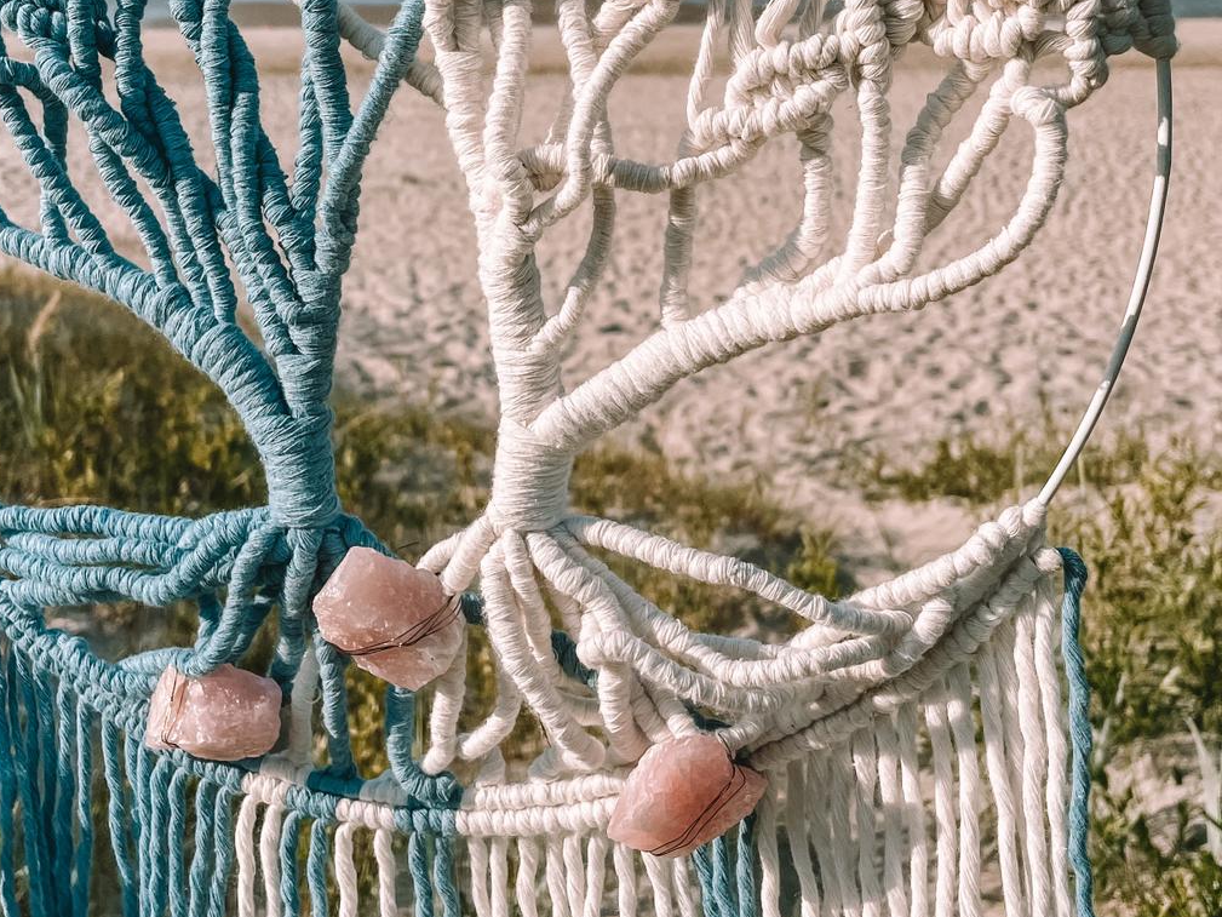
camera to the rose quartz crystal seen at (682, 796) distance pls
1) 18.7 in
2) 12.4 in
1
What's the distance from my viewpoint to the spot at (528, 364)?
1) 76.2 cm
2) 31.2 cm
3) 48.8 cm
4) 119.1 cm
3
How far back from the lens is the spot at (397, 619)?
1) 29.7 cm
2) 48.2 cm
2
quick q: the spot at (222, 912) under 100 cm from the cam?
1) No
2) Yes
2
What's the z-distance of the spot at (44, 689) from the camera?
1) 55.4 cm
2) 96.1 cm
1
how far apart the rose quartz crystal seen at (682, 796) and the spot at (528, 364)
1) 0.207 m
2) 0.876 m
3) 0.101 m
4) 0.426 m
3
